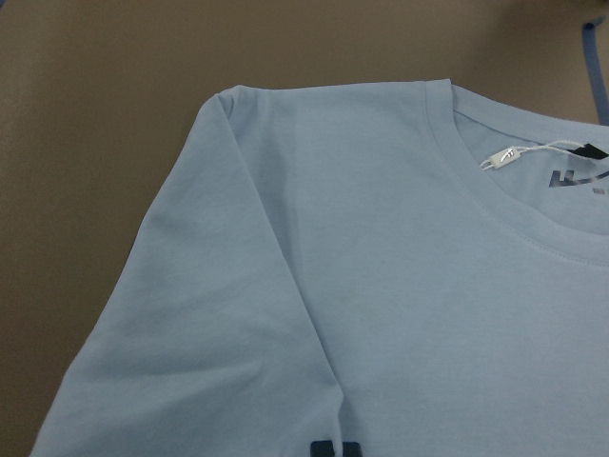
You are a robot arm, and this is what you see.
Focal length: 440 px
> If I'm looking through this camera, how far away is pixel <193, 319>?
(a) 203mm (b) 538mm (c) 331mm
a
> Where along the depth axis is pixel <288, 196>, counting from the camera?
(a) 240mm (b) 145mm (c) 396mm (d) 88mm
a
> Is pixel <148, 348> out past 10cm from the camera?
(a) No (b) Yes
b
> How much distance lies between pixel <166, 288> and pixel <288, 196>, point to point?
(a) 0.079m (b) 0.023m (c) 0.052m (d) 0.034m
a
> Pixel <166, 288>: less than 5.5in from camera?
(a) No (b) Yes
a
